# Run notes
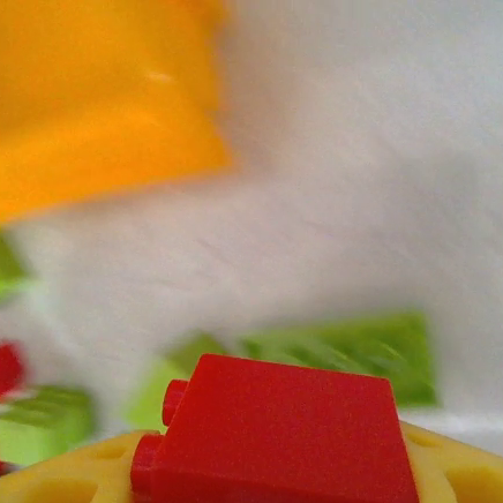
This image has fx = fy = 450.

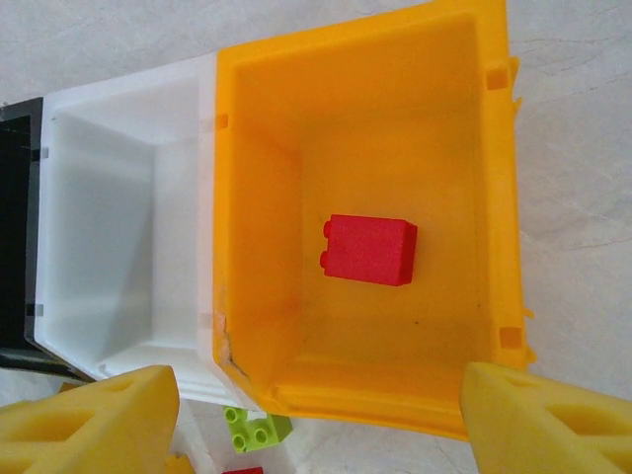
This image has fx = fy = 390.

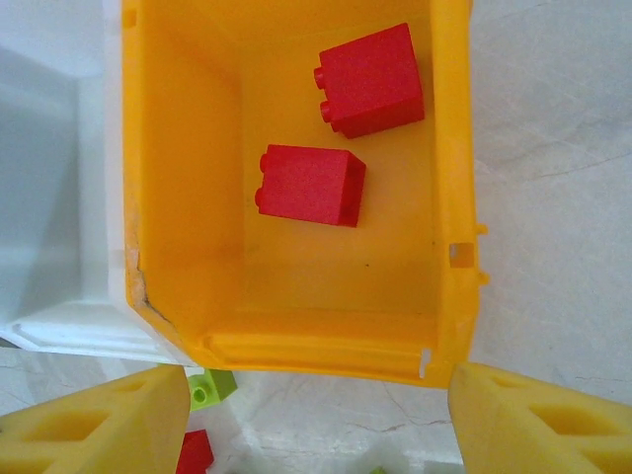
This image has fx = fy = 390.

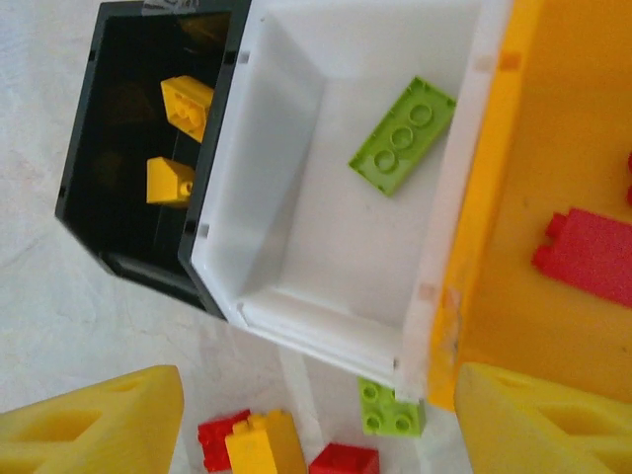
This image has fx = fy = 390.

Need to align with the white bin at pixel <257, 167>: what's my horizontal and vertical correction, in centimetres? left 3.2 centimeters / up 1.3 centimeters
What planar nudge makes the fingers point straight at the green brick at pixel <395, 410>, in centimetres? right 4.3 centimeters / down 10.1 centimeters
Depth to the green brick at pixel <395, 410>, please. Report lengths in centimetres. 20.7 centimeters
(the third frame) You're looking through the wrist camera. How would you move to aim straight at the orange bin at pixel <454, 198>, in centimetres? right 3.9 centimeters / up 3.4 centimeters
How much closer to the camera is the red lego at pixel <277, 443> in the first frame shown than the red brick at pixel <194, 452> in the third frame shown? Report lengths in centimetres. 15.0 centimeters
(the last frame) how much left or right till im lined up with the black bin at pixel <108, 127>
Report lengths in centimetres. left 13.9 centimeters
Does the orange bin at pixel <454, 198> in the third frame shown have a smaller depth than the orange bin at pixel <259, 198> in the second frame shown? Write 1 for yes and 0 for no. 1
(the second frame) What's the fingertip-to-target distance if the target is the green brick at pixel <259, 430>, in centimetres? 15.5 centimeters
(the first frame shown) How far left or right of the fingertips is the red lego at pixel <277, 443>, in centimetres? right 0.2 centimeters
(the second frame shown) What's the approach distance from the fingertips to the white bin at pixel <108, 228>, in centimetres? 16.0 centimeters
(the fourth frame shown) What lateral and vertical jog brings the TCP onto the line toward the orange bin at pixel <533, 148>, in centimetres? right 11.4 centimeters / up 2.6 centimeters
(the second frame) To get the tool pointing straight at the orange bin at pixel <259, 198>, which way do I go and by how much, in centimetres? left 2.8 centimeters / up 0.6 centimeters
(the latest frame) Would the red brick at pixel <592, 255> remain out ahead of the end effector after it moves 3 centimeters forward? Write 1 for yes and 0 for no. 1
